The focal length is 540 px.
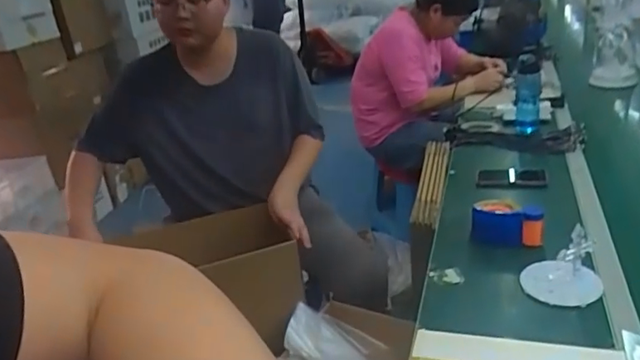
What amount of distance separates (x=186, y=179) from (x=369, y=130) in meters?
0.950

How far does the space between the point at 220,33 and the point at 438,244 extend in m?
0.722

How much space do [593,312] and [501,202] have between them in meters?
0.329

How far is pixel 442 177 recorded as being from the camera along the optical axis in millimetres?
1452

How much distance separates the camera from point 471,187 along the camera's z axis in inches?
53.56

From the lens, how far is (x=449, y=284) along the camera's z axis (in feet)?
3.331

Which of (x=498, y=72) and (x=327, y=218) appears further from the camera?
(x=498, y=72)

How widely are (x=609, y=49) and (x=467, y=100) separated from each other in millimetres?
590

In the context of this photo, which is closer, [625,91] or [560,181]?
[560,181]

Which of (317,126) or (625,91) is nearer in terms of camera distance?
(317,126)

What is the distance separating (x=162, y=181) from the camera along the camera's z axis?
1.498 metres

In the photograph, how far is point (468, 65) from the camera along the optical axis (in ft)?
7.466

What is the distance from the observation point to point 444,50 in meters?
2.179

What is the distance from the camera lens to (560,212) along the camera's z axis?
1244 mm

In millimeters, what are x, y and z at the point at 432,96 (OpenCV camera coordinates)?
(416, -308, 2011)

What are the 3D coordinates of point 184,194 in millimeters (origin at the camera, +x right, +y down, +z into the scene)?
(-370, 40, 1485)

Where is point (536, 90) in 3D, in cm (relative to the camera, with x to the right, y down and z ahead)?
(67.1, -27.8, 168.3)

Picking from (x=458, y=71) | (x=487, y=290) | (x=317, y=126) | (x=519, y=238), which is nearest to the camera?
(x=487, y=290)

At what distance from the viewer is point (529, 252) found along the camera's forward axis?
1060mm

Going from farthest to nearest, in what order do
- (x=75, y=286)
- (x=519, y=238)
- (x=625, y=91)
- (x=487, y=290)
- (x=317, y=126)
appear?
(x=625, y=91) → (x=317, y=126) → (x=519, y=238) → (x=487, y=290) → (x=75, y=286)

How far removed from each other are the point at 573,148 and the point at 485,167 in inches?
9.46

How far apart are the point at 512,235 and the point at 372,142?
1.184 meters

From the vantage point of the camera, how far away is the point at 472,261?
1.071 meters
